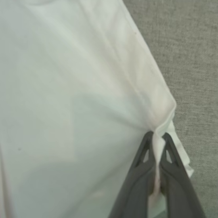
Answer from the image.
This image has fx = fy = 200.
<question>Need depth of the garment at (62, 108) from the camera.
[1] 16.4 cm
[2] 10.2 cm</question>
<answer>2</answer>
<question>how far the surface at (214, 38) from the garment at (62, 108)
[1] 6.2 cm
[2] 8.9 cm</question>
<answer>2</answer>
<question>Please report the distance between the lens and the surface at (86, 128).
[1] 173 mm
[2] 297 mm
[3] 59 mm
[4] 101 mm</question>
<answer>4</answer>
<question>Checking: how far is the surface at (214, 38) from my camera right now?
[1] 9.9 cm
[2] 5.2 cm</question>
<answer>1</answer>
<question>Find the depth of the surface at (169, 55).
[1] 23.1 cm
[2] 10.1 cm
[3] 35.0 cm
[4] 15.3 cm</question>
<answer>2</answer>
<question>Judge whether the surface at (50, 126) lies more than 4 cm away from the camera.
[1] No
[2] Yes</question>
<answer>2</answer>
